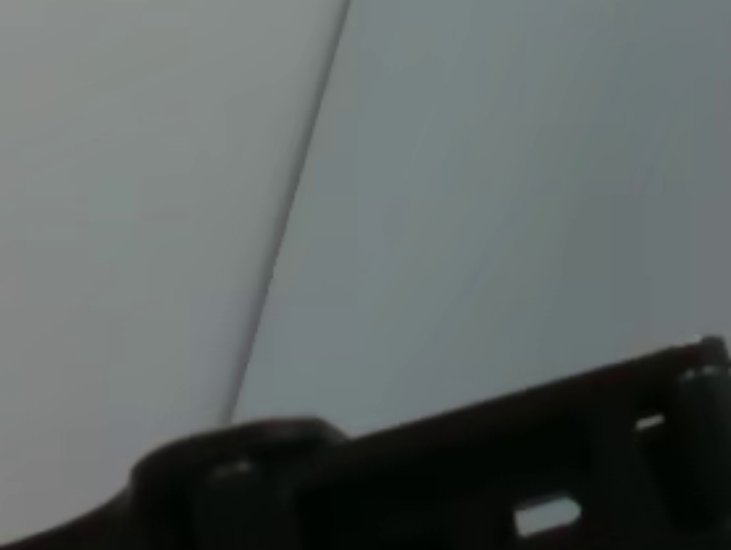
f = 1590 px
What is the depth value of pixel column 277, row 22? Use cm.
89.7
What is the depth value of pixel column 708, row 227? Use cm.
65.5
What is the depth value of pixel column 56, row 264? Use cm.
79.5
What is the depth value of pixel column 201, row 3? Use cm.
86.7
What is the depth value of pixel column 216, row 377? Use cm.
84.7
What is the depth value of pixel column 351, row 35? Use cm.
91.4
